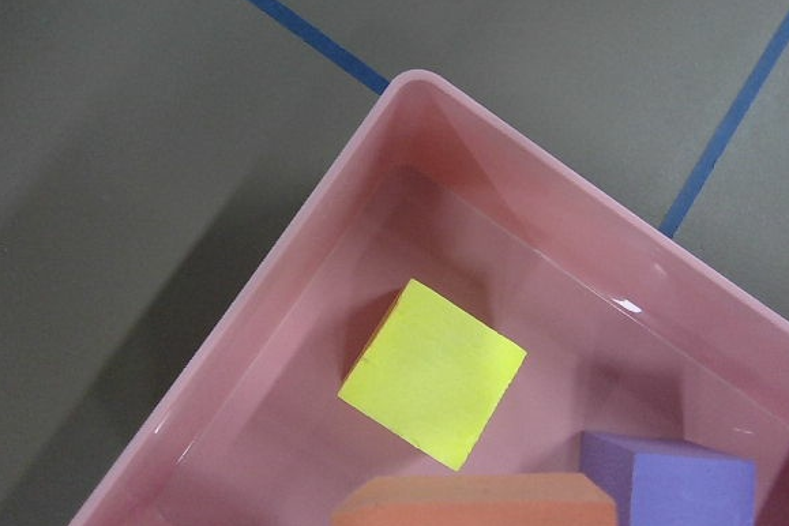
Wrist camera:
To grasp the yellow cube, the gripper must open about 6.3 centimetres.
